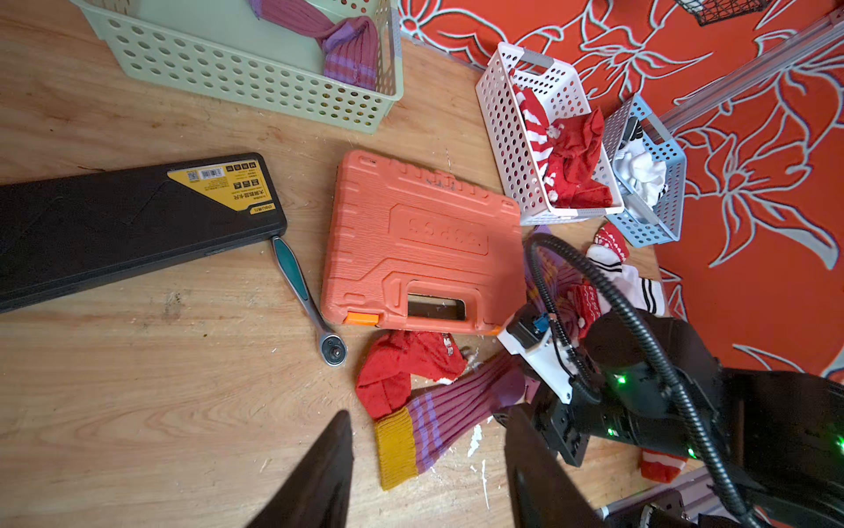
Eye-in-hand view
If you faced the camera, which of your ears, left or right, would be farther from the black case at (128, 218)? left
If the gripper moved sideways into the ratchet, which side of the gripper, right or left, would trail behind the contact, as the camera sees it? right
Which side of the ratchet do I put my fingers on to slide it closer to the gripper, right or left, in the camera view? left
